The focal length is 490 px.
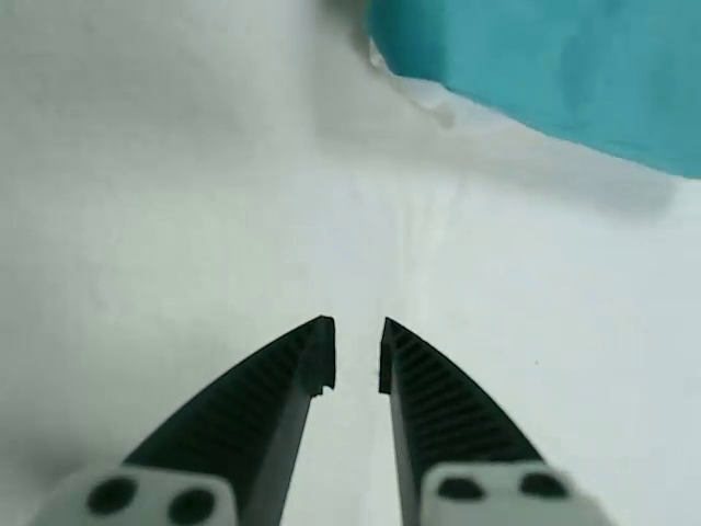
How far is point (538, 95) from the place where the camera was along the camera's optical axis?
0.15 meters

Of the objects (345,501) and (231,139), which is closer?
(231,139)

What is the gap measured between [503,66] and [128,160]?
0.14m

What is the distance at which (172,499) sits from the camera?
0.235 ft

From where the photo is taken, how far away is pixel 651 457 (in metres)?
0.24

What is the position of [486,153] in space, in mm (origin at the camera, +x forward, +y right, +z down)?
(196, 49, -43)

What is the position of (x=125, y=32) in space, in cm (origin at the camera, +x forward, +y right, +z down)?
(18.1, -8.7, -8.4)

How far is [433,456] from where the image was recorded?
85 millimetres

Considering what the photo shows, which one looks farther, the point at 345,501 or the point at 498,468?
the point at 345,501

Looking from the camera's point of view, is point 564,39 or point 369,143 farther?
point 369,143

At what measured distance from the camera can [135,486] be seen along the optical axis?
0.07 meters

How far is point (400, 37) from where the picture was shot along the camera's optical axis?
140mm

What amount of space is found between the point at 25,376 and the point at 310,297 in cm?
13.4

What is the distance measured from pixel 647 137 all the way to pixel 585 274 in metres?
0.07

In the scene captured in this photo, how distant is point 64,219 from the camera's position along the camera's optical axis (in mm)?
201

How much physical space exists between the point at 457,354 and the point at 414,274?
0.04m

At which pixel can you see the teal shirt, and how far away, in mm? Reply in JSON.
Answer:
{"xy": [548, 67], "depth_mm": 145}

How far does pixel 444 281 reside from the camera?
212 mm
